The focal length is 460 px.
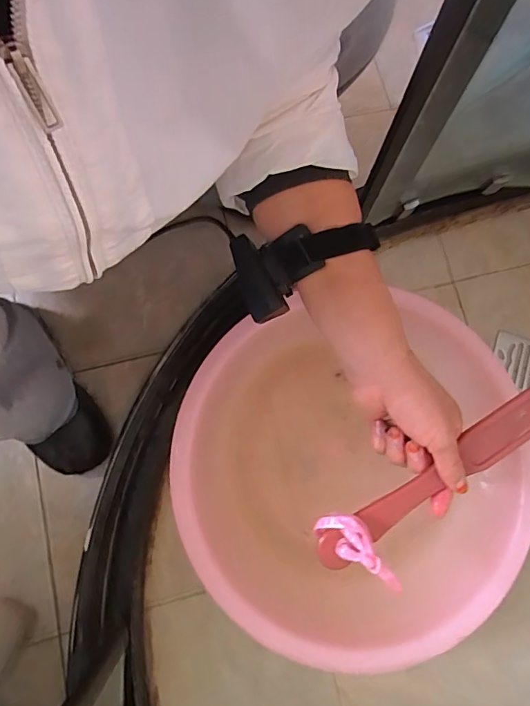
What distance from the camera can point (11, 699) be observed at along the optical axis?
22.25 inches

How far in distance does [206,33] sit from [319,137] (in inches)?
5.19

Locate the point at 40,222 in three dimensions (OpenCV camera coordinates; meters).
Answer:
(-0.095, -0.056, 0.201)

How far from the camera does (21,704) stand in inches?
22.29

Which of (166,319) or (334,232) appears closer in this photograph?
(334,232)

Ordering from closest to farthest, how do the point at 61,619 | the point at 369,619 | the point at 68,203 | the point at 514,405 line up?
the point at 68,203, the point at 514,405, the point at 369,619, the point at 61,619

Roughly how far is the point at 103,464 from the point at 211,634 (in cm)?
24.0

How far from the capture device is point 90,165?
19.6cm

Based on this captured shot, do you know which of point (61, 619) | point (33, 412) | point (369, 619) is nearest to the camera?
point (33, 412)

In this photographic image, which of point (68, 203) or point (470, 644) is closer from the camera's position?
point (68, 203)

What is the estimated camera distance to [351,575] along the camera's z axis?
0.56 m

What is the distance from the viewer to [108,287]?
25.81 inches

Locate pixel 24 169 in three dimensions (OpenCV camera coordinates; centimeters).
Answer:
(-9.1, -7.0, 18.0)

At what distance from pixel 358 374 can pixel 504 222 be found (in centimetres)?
46.7

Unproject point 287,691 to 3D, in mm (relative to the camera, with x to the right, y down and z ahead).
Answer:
(28, 392, 573)

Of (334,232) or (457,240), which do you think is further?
(457,240)

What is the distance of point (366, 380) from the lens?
1.151 ft

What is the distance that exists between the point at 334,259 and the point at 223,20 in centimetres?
17.5

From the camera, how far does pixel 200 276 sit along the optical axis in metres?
0.65

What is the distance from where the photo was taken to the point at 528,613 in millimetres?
586

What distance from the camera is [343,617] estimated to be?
21.19 inches

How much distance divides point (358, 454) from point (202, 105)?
47.7 centimetres

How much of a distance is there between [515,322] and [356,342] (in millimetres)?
418
